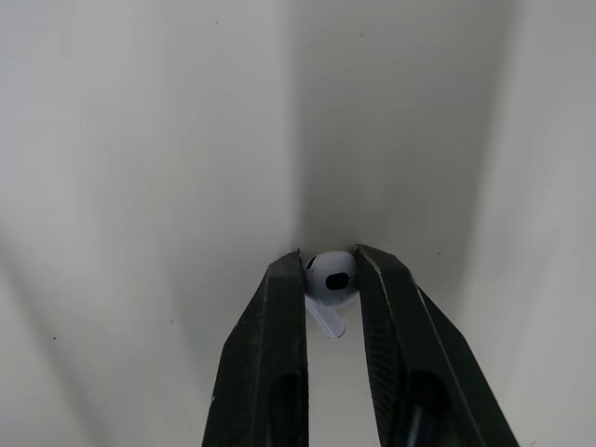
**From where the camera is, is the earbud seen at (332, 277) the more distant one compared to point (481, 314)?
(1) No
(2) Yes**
1

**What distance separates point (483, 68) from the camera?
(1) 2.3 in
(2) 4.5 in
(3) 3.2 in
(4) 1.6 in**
3

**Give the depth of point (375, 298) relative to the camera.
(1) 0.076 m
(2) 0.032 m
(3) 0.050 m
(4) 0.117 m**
1

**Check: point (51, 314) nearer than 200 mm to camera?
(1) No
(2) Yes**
2

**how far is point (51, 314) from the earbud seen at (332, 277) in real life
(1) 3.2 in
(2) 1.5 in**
1

